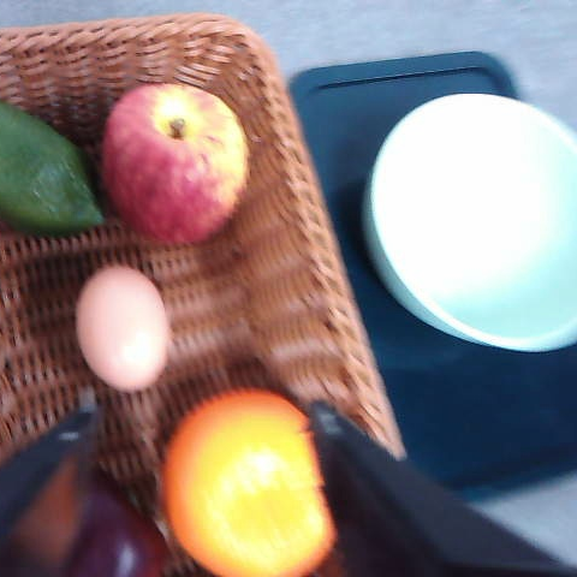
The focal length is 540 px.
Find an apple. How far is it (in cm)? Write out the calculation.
Position in the image: (173, 141)
Edges: (174, 84), (174, 242)
Apparent span = 242 - 84 = 158 px
Actual span ≈ 7.4 cm
Distance from the camera = focal length × actual span / apparent span = 540 × 7.4 / 158 = 25.3 cm
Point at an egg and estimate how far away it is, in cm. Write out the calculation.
Position in the image: (123, 325)
Edges: (106, 268), (138, 388)
Apparent span = √((138 - 106)² + (388 - 268)²) = 124 px
Actual span ≈ 5.8 cm
Distance from the camera = focal length × actual span / apparent span = 540 × 5.8 / 124 = 25.3 cm
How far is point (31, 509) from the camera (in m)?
0.086
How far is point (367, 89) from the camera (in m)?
0.357
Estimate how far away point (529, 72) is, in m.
0.386
